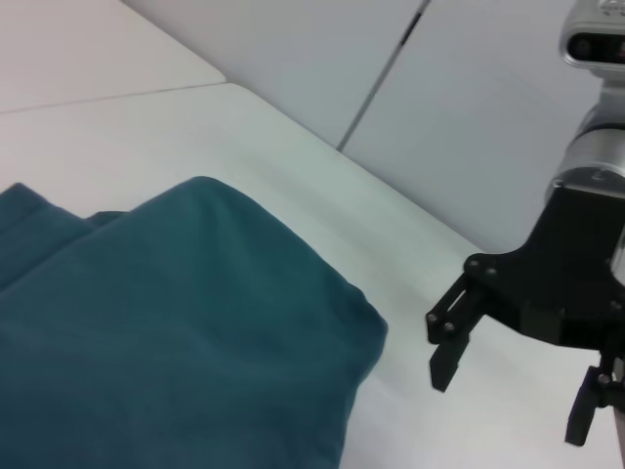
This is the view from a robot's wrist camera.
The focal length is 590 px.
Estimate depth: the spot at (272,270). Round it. 18 inches.
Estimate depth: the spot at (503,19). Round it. 27 inches.
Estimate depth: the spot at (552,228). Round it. 13 inches.
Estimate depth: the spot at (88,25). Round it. 28 inches.
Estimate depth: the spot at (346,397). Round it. 15 inches.
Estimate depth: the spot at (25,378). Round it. 12 inches.
